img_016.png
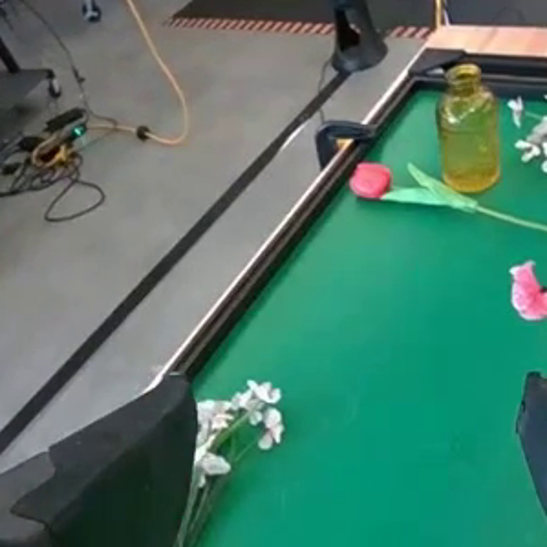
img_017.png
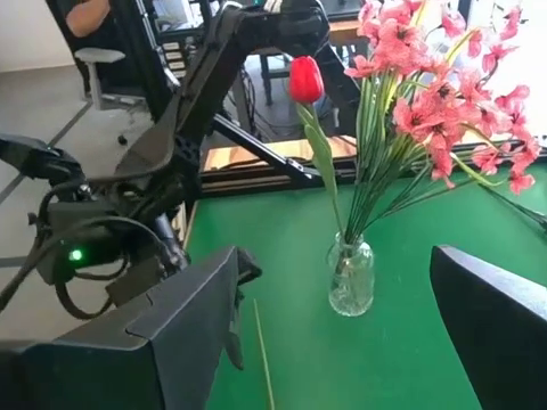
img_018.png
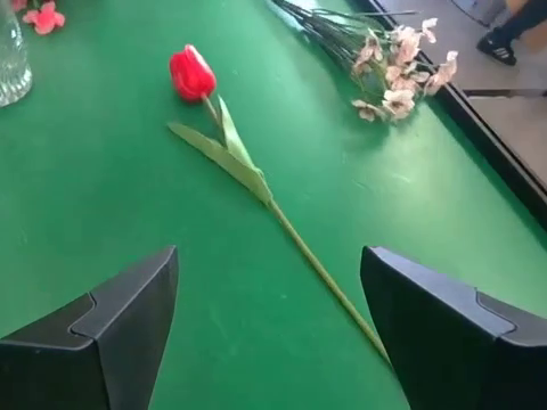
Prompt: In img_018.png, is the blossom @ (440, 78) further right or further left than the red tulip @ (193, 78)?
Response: Right.

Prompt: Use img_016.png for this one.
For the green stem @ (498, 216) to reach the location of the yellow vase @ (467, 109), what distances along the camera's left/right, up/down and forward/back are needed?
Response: Left 3.8 centimeters, up 10.6 centimeters, back 2.2 centimeters.

